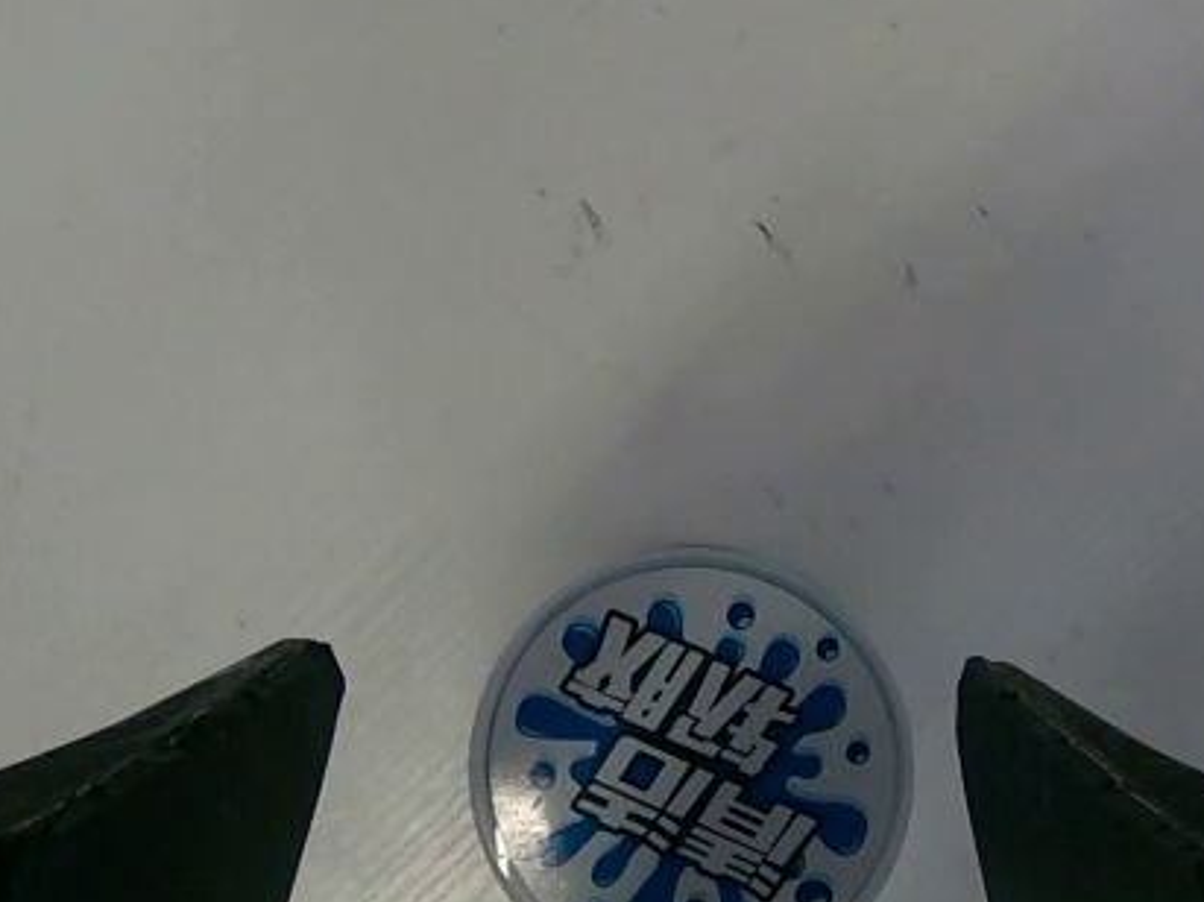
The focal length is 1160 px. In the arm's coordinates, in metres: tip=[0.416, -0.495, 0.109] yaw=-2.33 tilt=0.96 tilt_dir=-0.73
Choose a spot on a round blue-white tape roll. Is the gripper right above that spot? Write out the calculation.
Round blue-white tape roll: at (689, 742)
Going straight down, the gripper lands at: (647, 674)
Offset right in the image: about 0.006 m
Offset up in the image: about -0.009 m
Image right, in the arm's axes = (cos(yaw), sin(yaw)) = (cos(-2.33), sin(-2.33)) = (-0.688, -0.725)
Image up, in the arm's axes = (-sin(yaw), cos(yaw)) = (0.725, -0.688)
Move = offset right * image right + offset up * image up = 0.006 * (-0.688, -0.725) + (-0.009) * (0.725, -0.688) = (-0.011, 0.002) m
Target = tip + move = (0.416, -0.495) + (-0.011, 0.002) = (0.405, -0.493) m
Distance to move = sqrt((-0.011)^2 + 0.002^2) = 0.011 m
Lined up (within 0.02 m)? 0.011 < 0.02, so yes
